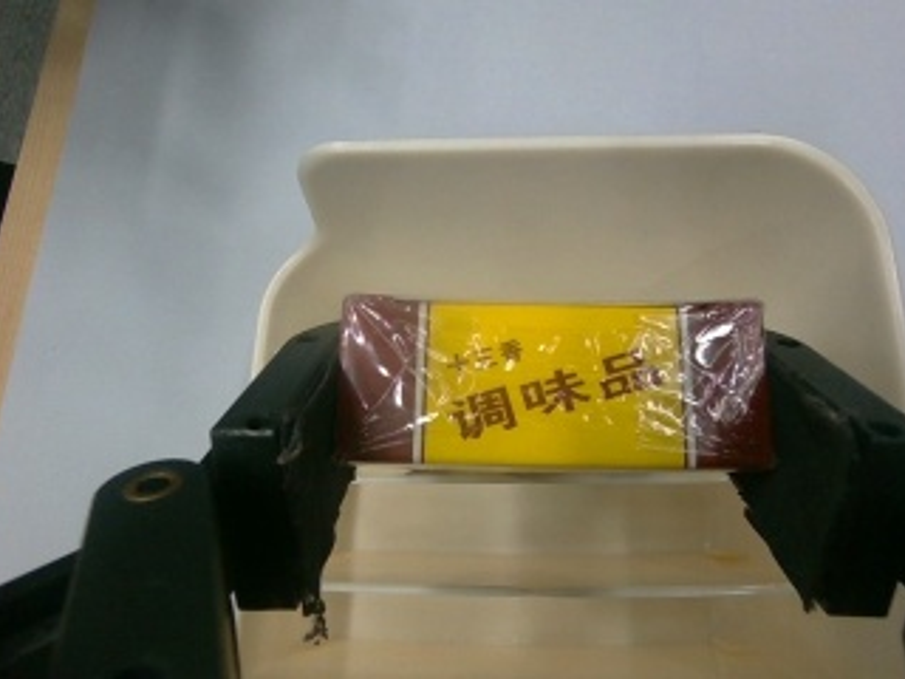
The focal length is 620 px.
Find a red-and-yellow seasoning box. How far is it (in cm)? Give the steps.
Location: (487, 386)
Edges: (342, 380), (764, 386)
Size in the image = sqrt((764 - 342)**2 + (386 - 380)**2) = 422 px
True size ~ 4.9 cm
Distance from the camera = focal length * true size / size in the image = 620 * 4.9 / 422 = 7.2 cm
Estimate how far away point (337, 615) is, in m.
0.19
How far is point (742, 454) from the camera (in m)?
0.07
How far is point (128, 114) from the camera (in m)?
0.24
